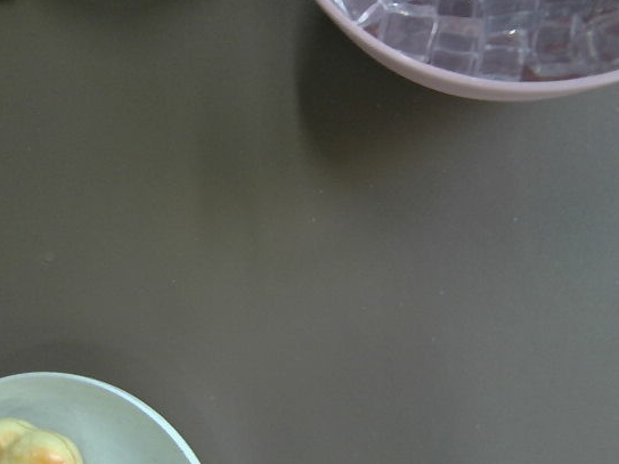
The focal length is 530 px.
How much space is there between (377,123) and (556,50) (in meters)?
0.094

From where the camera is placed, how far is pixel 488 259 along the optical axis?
0.272m

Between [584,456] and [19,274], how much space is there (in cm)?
32.4

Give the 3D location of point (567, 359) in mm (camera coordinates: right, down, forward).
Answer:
(129, 64, 264)

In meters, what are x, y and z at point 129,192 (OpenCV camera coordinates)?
(-0.104, -0.023, 0.305)

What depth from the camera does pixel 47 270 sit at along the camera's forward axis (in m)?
0.312

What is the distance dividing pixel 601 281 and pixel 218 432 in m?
0.216

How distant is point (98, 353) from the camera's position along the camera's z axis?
30.5 cm

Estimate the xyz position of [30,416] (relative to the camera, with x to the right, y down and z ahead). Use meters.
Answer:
(-0.153, 0.101, 0.292)

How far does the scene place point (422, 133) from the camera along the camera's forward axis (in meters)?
0.280

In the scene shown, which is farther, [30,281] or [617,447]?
[30,281]

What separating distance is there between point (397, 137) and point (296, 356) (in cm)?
13.0

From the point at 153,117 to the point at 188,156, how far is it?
32mm

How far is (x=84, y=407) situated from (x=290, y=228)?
0.477ft

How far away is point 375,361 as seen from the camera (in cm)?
27.9

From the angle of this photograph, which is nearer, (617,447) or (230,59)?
(617,447)

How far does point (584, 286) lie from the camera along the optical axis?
0.867ft

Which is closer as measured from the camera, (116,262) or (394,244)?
(394,244)

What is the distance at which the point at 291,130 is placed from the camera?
292 millimetres

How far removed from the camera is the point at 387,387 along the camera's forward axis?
0.278m

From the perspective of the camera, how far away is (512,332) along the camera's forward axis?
0.269 metres
